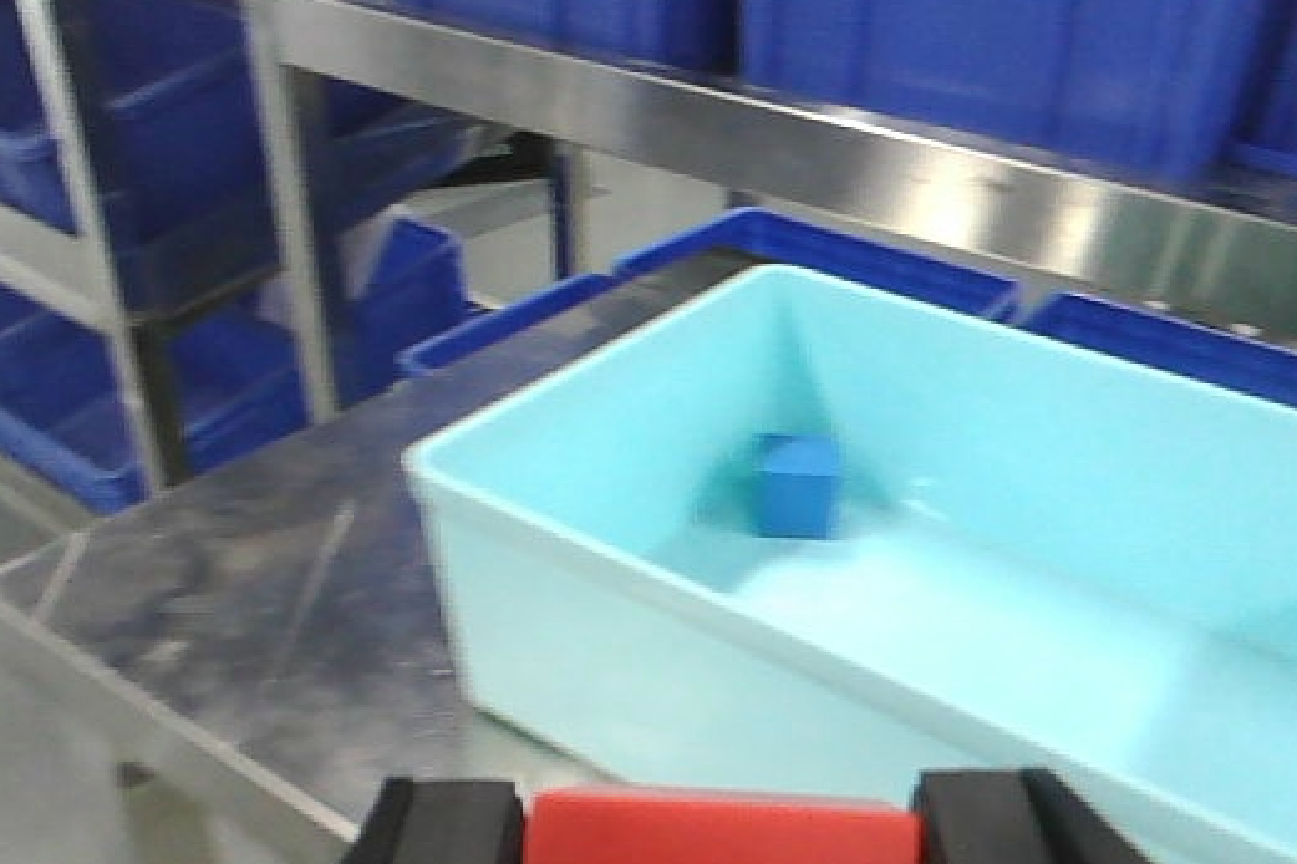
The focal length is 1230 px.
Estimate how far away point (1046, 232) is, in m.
0.70
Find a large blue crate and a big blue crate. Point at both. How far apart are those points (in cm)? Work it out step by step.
Large blue crate: at (648, 13), depth ≈ 85.3 cm
Big blue crate: at (1119, 65), depth ≈ 70.8 cm
Gap across the image ≈ 29.1 cm
Depth gap = 85.3 - 70.8 = 14.5 cm
Straight-line distance = sqrt(gap across the image^2 + depth gap^2) = sqrt(29.1^2 + 14.5^2) = 32.5 cm
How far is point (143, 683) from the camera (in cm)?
45.4
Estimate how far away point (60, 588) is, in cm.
49.6
